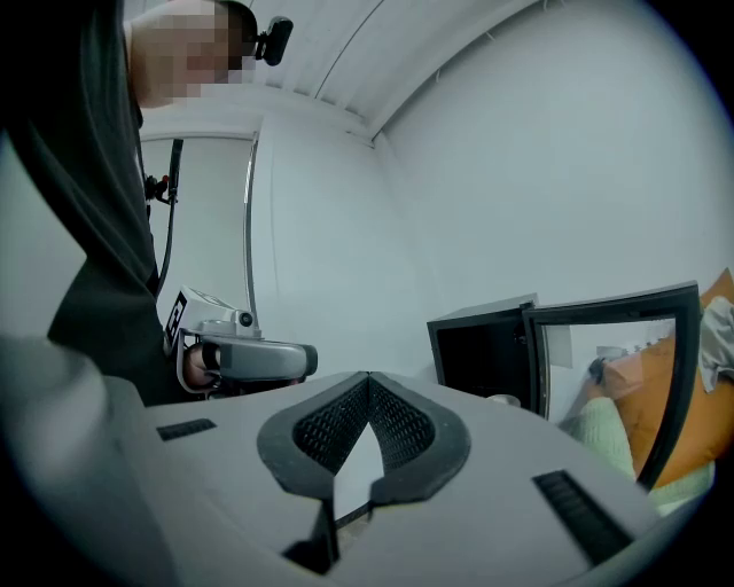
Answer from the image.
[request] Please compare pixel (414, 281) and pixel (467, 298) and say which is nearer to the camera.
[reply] Pixel (467, 298)
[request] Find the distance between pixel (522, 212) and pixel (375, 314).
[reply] Around 962 mm
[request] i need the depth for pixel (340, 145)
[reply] Around 1176 mm
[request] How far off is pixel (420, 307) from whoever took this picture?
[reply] Around 1132 mm
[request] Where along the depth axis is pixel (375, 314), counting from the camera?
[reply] Around 939 mm
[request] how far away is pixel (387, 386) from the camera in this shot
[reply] Around 84 mm
